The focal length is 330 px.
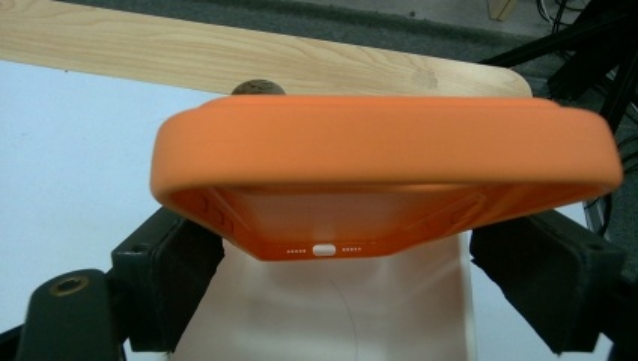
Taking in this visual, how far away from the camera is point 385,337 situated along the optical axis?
0.603ft

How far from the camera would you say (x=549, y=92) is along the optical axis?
1.146 metres

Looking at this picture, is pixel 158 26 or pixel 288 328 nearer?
pixel 288 328

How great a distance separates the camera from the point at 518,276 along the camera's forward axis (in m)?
0.080

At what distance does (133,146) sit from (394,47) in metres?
1.135

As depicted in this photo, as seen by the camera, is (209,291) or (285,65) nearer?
(209,291)

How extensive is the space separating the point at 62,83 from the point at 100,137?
63mm

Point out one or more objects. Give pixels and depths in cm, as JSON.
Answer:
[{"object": "tray floor", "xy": [331, 316], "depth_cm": 18.8}, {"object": "case", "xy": [384, 161], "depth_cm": 4.5}]

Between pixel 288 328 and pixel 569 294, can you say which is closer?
pixel 569 294

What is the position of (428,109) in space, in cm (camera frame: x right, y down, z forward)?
(1.6, -1.0, 4.7)

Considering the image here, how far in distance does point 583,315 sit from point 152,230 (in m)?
0.093

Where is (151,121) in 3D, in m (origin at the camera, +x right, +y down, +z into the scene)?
(-0.123, -0.044, 0.241)

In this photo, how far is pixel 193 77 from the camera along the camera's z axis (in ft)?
0.937

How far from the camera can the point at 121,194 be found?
0.215 meters

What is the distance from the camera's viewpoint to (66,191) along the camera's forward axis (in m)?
0.213

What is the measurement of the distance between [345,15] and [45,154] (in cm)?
121.8

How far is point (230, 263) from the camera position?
198 mm

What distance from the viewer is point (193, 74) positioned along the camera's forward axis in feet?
0.941
